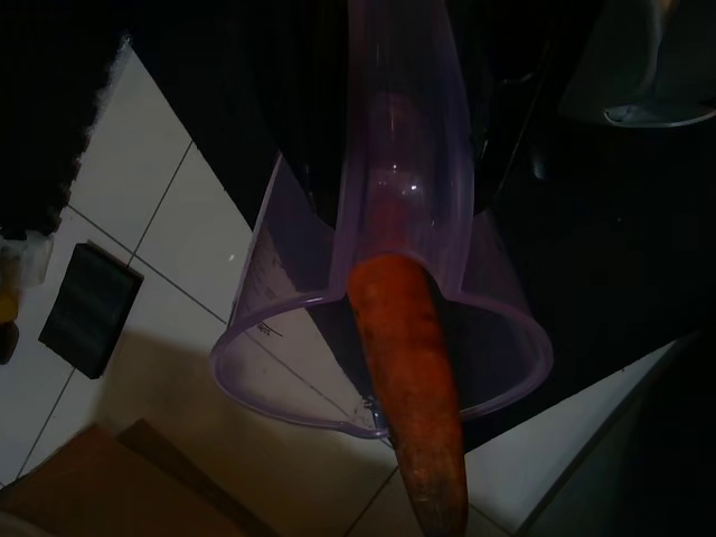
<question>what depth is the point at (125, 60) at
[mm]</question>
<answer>793 mm</answer>
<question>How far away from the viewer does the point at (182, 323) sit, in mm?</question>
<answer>820 mm</answer>
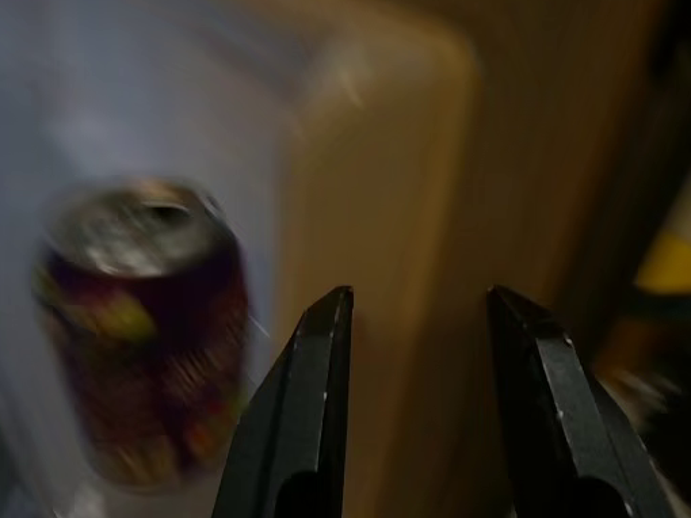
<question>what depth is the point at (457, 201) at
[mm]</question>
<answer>103 mm</answer>
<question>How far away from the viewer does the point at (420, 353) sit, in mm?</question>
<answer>114 mm</answer>
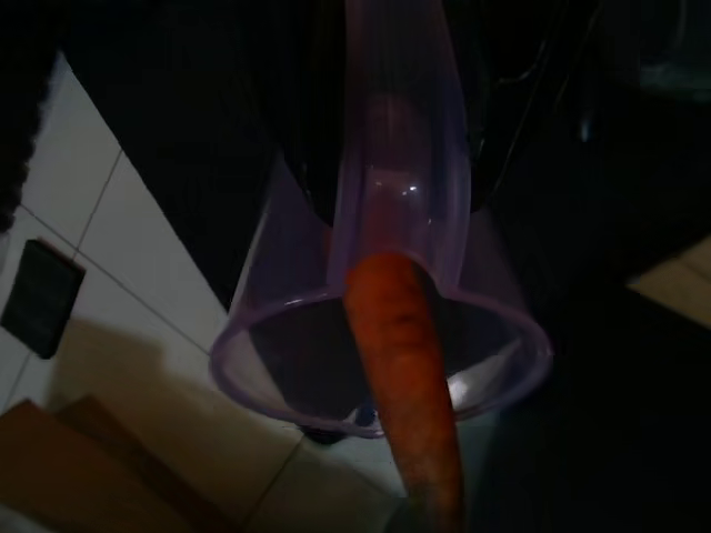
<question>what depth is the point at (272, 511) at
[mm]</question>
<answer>896 mm</answer>
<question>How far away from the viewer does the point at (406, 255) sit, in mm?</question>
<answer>78 mm</answer>
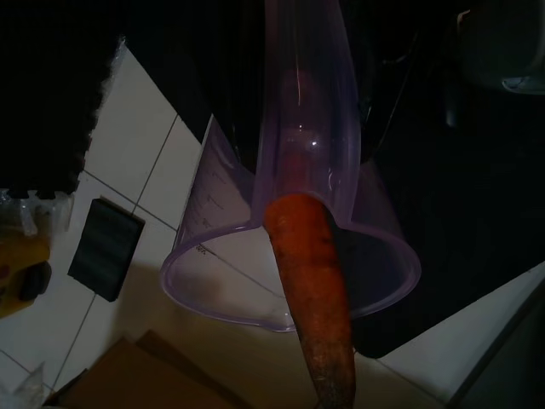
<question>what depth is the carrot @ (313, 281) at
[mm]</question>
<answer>97 mm</answer>
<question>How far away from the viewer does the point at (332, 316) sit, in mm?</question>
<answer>101 mm</answer>
